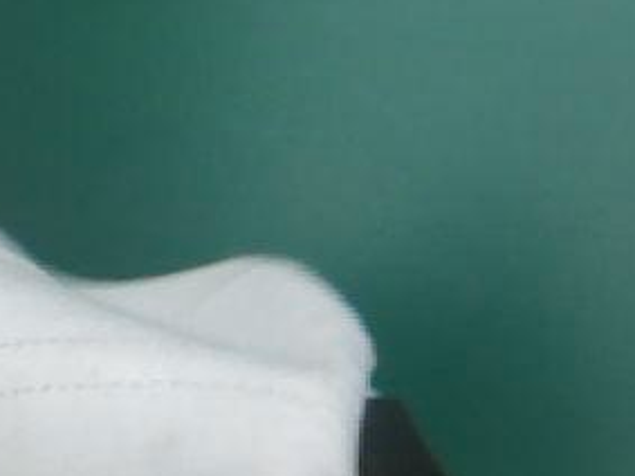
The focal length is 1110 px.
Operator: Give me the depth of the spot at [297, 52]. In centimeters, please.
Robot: Approximately 27.9 cm.
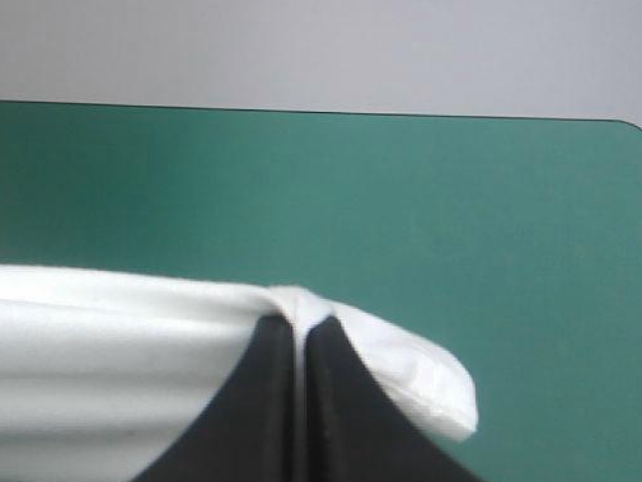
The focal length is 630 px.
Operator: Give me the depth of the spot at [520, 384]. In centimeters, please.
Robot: Approximately 51.5 cm.
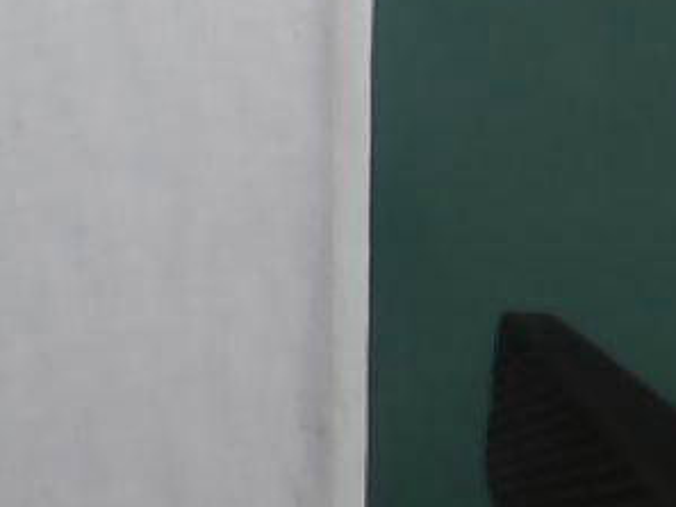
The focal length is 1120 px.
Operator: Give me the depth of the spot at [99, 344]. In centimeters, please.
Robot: Approximately 29.5 cm.
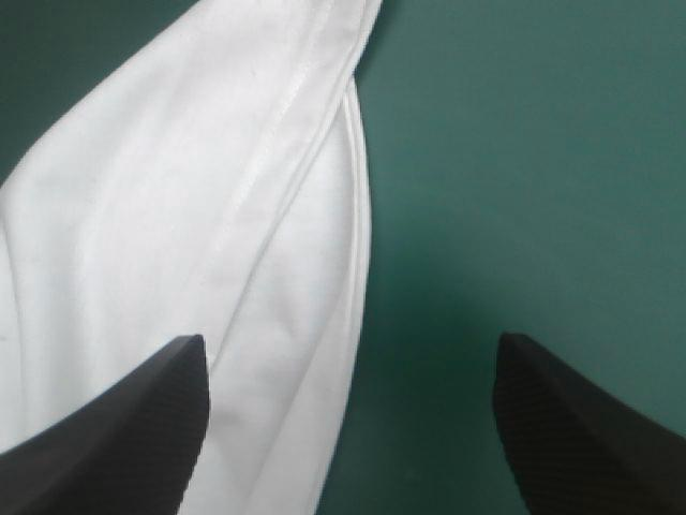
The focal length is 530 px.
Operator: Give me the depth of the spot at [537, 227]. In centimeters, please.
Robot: Approximately 18.2 cm.
